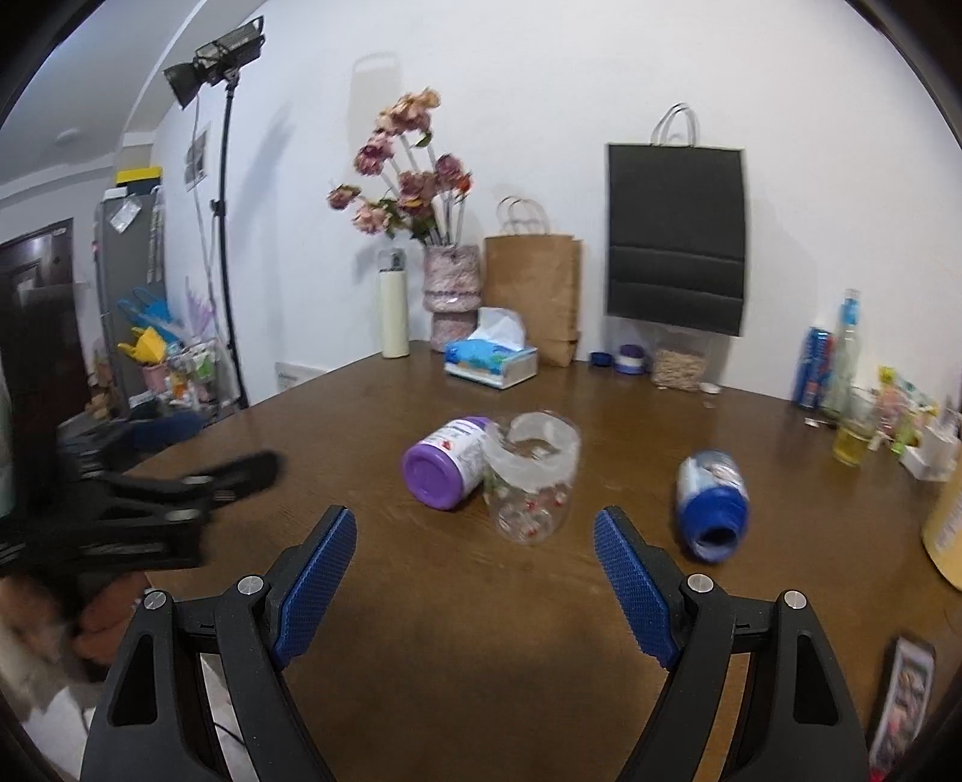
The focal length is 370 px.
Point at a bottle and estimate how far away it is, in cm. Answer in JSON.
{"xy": [442, 468], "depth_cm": 30.5}
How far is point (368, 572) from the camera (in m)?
0.256
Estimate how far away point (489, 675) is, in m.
0.178
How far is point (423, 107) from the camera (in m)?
0.455
